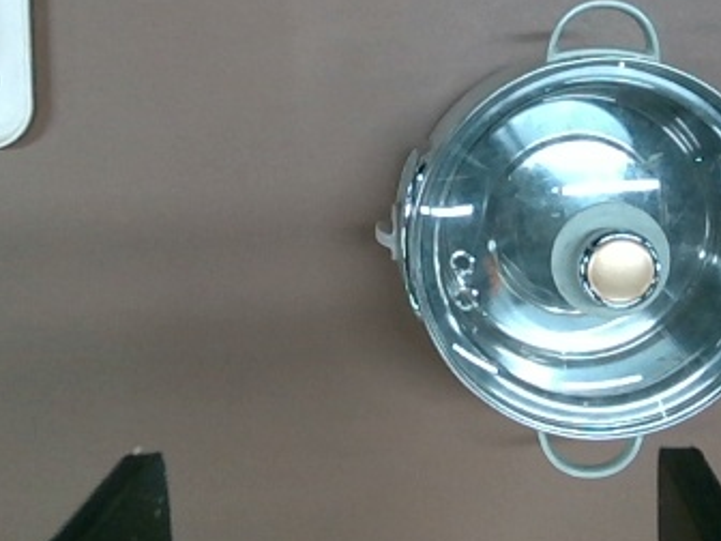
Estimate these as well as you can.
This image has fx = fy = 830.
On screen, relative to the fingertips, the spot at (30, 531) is lower.
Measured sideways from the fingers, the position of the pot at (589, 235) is 8.3 centimeters to the right.
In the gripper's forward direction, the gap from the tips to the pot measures 31.4 centimeters.
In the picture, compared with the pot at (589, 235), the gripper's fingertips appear lower.
